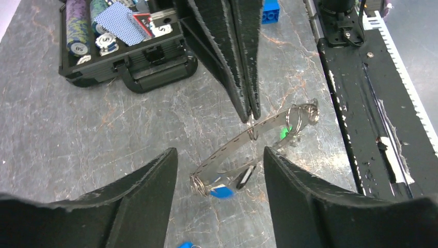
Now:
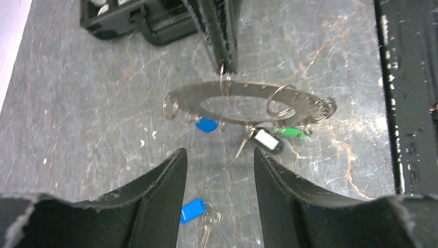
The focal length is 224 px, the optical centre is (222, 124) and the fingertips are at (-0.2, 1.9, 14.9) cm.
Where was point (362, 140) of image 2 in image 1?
[330, 170]
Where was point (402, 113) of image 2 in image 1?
[356, 146]
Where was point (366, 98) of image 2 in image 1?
[328, 135]
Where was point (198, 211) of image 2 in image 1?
out of view
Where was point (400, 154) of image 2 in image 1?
[361, 180]
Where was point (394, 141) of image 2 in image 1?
[355, 169]
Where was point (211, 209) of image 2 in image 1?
out of view
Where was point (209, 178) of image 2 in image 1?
[196, 219]
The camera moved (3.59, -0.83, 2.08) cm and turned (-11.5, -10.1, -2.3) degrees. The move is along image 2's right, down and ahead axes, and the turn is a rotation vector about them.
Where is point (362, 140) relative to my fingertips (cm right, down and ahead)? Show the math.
Same point in image 1: (330, 170)
Lens distortion: small
Corrected for the turn = (330, 170) rotated by (11.5, 10.1, 2.3) degrees = (379, 132)
Shift in x = 379 - 362 = 17 px
Pixels from centre = 379 - 222 = 157 px
Depth = (focal length · move right - pixels from centre · move ahead) / shift = (224 · 3.59 - 157 · 2.08) / 17 = (804.16 - 326.56) / 17 = 477.6 / 17 = 28.1 cm
Right of the camera = (x - centre x) · depth / focal length = (362 - 222) · 28.1 / 224 = 17.6 cm
Down from the camera = (y - centre y) · depth / focal length = (140 - 124) · 28.1 / 224 = 2.0 cm
From the fingertips = (right, down, depth) - fingertips = (17.6, 2.0, 28.1) - (-0.2, 1.9, 14.9) = (17.8, 0.1, 13.2) cm
Would the fingertips close on that exact spot? no
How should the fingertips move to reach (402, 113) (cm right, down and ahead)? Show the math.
Same point in image 1: (356, 146)
Lens distortion: small
Corrected for the turn = (356, 146) rotated by (11.5, 10.1, 2.3) degrees = (416, 108)
Shift in x = 416 - 402 = 14 px
Pixels from centre = 416 - 222 = 194 px
Depth = (focal length · move right - pixels from centre · move ahead) / shift = (224 · 3.59 - 194 · 2.08) / 14 = (804.16 - 403.52) / 14 = 400.64 / 14 = 28.6 cm
Right of the camera ≈ 23.2 cm
Down from the camera ≈ -1.4 cm
From the fingertips = (right, down, depth) - fingertips = (23.2, -1.4, 28.6) - (-0.2, 1.9, 14.9) = (23.4, -3.3, 13.7) cm
Would the fingertips close on that exact spot? no
